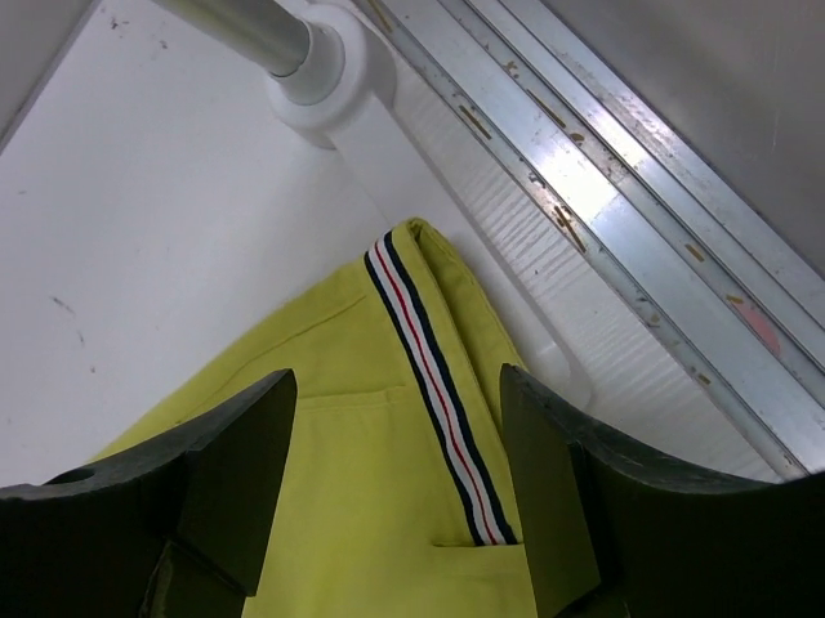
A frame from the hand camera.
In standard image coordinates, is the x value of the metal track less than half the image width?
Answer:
No
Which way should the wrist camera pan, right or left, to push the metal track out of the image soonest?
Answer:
Left
